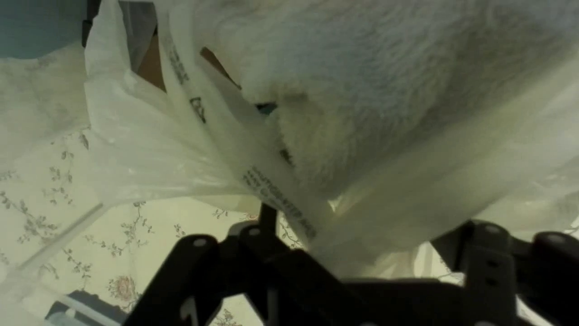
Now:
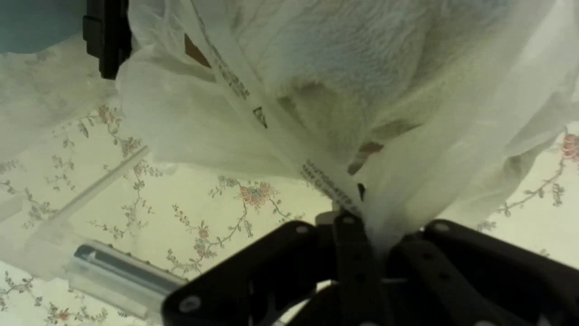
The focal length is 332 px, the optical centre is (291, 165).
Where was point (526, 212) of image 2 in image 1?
hidden
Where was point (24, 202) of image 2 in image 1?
[19, 214]
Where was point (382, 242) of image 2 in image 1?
on the gripper
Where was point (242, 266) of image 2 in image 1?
on the gripper
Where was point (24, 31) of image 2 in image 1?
[24, 35]
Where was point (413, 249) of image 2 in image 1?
on the gripper
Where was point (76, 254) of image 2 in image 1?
[48, 315]
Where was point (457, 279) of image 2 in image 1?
on the gripper
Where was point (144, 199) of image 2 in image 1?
[145, 218]
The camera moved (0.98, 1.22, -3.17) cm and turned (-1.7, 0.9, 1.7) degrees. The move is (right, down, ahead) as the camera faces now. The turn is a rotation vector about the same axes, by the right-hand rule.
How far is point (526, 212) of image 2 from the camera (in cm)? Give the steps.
In image 1: hidden, so can't triangulate
Depth by eye ≈ 33.5 cm
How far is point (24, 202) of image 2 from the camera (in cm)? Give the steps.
In image 1: (19, 214)
Lens distortion: small
With the camera's turn undone = (19, 214) rotated by (1.7, -0.9, -1.7) degrees = (13, 213)
Parallax in x = 13 − 24 = -11 px
Pixels from centre = 13 − 291 = -278 px
Depth = (focal length × move right − pixels from centre × move ahead) ÷ parallax = (332 × 0.98 − (-278) × (-3.17)) ÷ (-11) = (325.36 − 881.26) ÷ (-11) = -555.9 ÷ (-11) = 50.5 cm
